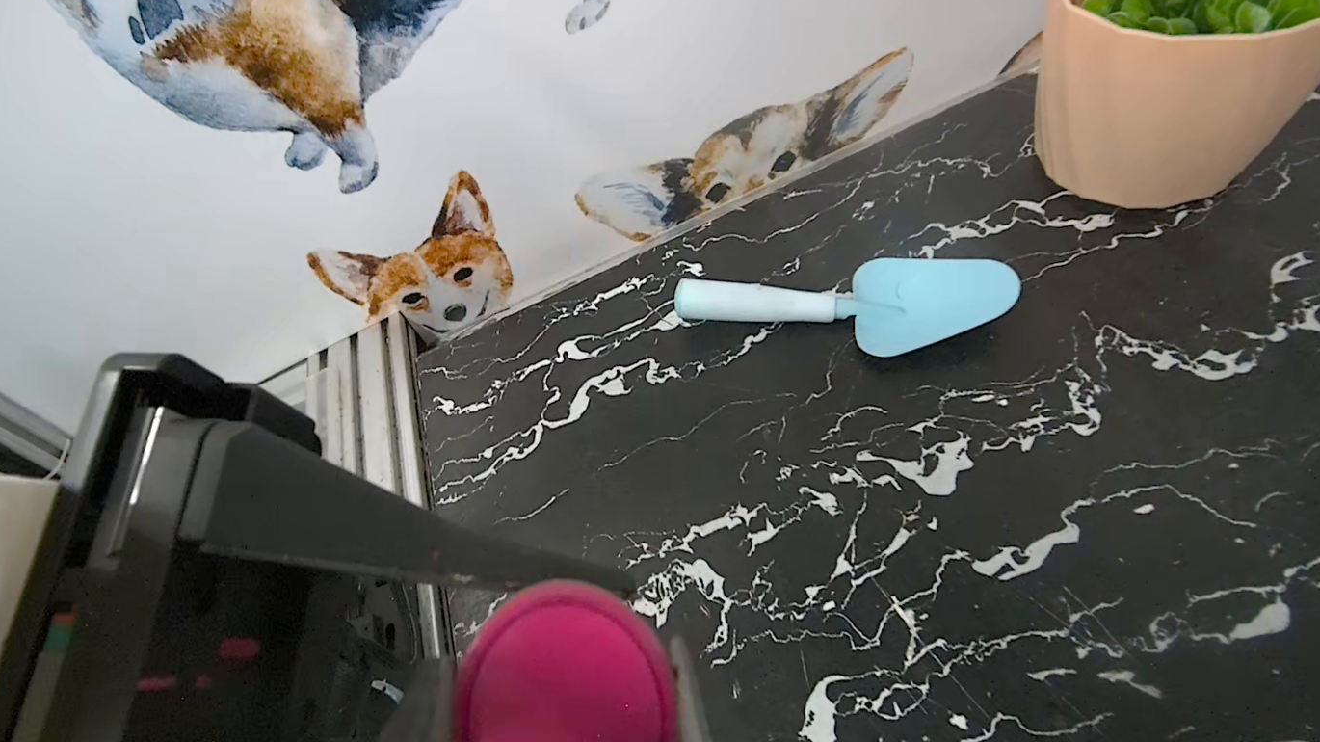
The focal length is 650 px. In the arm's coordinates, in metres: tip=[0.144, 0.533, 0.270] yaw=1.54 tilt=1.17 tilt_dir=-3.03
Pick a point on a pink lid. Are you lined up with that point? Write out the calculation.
Pink lid: at (566, 715)
Spot straight below the gripper: (575, 695)
Gap right in the picture ≈ -0.001 m
Gap up in the picture ≈ -0.003 m
Picture right, in the arm's axes = (cos(yaw), sin(yaw)) = (cos(1.54), sin(1.54)) = (0.031, 1.000)
Picture up, in the arm's axes = (-sin(yaw), cos(yaw)) = (-1.000, 0.031)
Move = gap right × picture right + gap up × picture up = -0.001 × (0.031, 1.000) + (-0.003) × (-1.000, 0.031) = (0.003, -0.001) m
New position = tip + move = (0.144, 0.533) + (0.003, -0.001) = (0.147, 0.532) m
Length of the move = √(0.003² + (-0.001)²) = 0.003 m
Lined up (within 0.02 m)? 0.003 < 0.02, so yes
